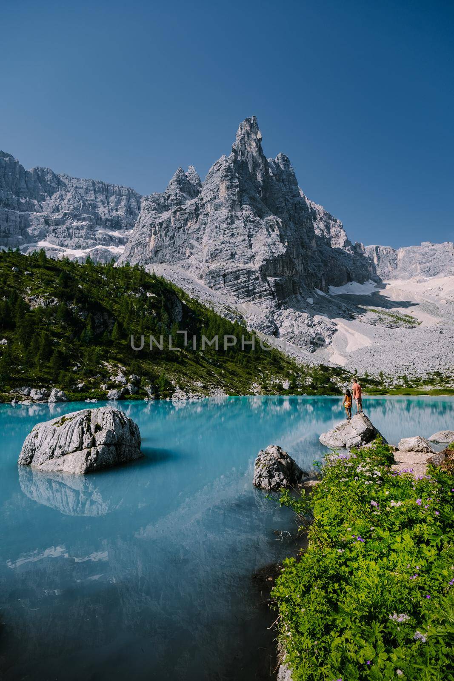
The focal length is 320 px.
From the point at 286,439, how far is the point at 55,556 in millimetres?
23316

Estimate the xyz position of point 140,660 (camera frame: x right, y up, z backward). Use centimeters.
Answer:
(-188, -692, -701)

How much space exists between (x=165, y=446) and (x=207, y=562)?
19.0 m

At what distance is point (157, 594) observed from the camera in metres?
9.17

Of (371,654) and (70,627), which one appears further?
(70,627)

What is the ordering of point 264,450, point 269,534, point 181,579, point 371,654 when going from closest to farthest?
point 371,654, point 181,579, point 269,534, point 264,450

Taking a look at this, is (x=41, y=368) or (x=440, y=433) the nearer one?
(x=440, y=433)

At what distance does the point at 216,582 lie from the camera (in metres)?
9.65

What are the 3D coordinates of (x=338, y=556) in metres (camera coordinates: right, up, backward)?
(1.92, -3.71, -5.57)

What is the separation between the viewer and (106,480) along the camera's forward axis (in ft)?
64.0

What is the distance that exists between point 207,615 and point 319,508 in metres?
3.96

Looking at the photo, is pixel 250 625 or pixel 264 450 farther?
pixel 264 450

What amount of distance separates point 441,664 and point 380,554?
2861 mm

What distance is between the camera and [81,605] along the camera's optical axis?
8.73 m

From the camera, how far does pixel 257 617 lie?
8242 mm

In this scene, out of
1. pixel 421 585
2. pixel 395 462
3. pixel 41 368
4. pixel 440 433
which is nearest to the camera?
pixel 421 585

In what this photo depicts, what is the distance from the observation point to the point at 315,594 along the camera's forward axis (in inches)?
182

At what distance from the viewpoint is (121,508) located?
50.8 ft

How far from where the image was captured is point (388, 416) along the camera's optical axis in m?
52.2

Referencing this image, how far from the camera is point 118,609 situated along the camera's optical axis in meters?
8.55

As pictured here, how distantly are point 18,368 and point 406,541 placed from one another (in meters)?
84.5

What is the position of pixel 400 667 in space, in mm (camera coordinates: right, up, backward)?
(1554, -2934, -2906)

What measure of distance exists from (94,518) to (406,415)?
54.5m
